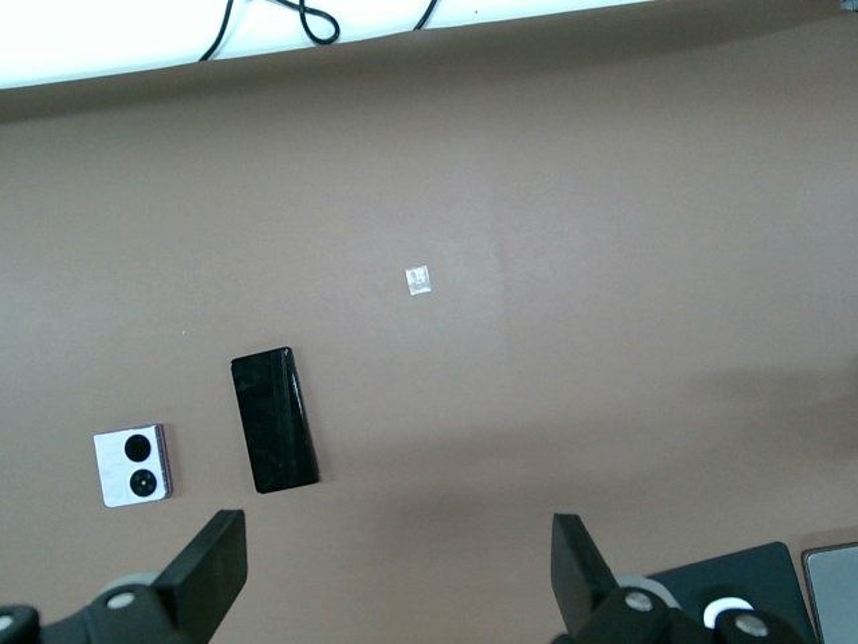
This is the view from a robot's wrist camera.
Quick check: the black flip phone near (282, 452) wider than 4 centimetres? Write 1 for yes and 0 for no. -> 1
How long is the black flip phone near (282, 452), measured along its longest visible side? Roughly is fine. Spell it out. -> Fifteen centimetres.
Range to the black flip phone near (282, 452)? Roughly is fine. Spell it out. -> Fifty-nine centimetres.
